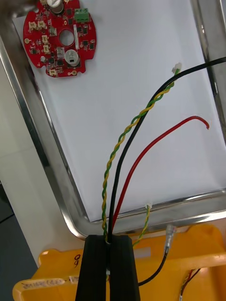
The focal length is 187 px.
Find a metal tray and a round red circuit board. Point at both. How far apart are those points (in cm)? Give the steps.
Metal tray: at (42, 154), depth ≈ 24.2 cm
Round red circuit board: at (59, 40), depth ≈ 22.9 cm
Difference in the image plane ≈ 14.5 cm
Depth difference = 24.2 - 22.9 = 1.3 cm
Total distance = √(difference in the image plane² + depth difference²) = √(14.5² + 1.3²) = 14.6 cm
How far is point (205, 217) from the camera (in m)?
0.23
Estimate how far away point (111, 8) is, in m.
0.22
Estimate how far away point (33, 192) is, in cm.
29.3
